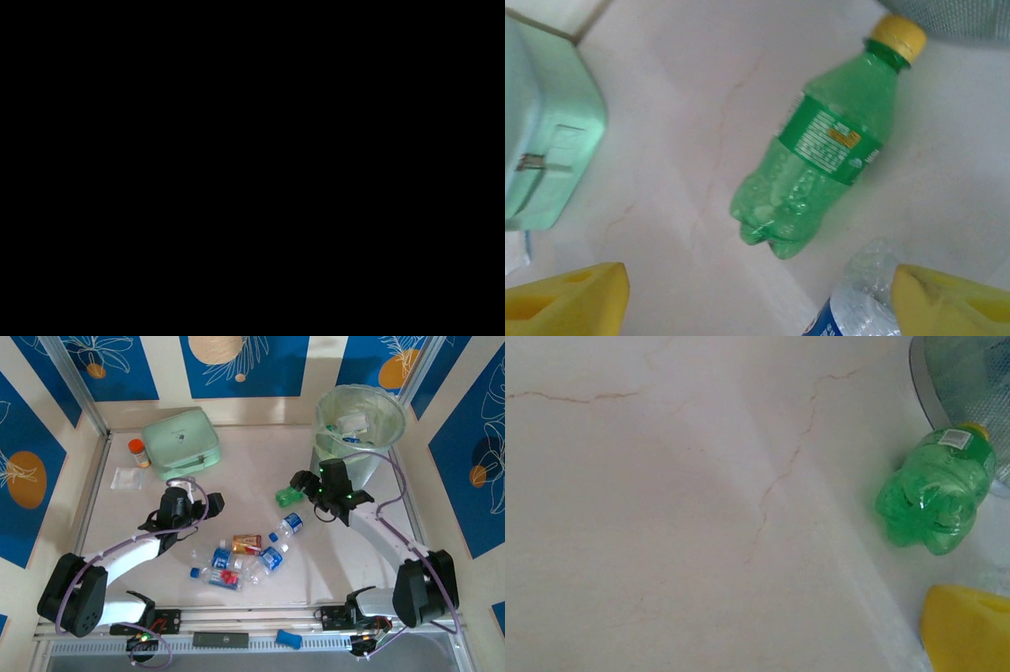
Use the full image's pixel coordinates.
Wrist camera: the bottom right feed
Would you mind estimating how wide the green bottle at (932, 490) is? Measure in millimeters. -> Somewhere near 60 mm.
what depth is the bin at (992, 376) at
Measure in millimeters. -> The camera is 377 mm from the bin at (992, 376).
